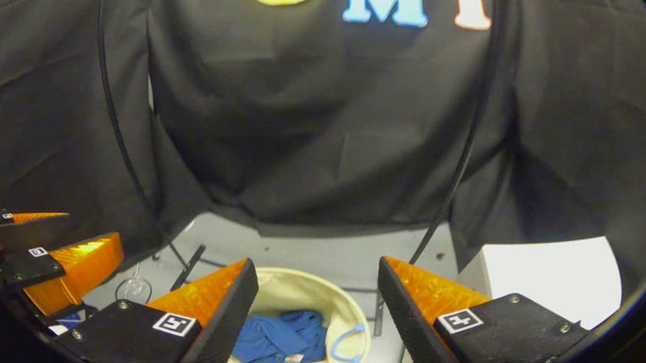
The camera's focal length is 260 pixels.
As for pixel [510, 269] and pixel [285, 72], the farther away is pixel [285, 72].
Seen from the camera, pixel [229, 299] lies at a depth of 10 centimeters.
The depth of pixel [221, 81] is 84 centimeters.
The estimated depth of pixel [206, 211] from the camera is 138 centimeters.
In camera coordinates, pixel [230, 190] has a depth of 125 centimeters.
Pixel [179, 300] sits 9 centimeters from the camera.
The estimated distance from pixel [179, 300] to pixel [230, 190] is 123 centimeters.
